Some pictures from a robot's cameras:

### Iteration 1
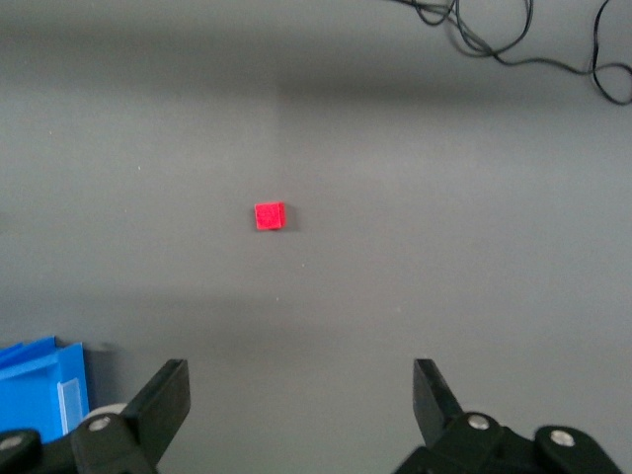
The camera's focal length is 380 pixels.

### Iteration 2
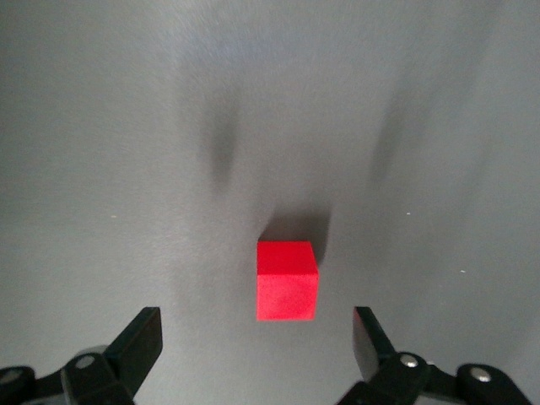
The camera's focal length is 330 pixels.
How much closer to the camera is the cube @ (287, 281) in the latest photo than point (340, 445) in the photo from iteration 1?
441 millimetres
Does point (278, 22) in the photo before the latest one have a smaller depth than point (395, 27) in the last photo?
no
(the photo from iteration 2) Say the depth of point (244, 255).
217 millimetres
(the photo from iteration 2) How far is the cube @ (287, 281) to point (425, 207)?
105 millimetres
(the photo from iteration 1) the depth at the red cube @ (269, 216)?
550 millimetres
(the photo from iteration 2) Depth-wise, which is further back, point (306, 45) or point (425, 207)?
point (425, 207)
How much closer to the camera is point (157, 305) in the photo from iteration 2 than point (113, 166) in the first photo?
356 millimetres
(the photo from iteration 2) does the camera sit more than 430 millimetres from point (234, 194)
no
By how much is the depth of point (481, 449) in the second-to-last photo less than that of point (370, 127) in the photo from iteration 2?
98 millimetres
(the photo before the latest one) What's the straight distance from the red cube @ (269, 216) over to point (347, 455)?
412 millimetres
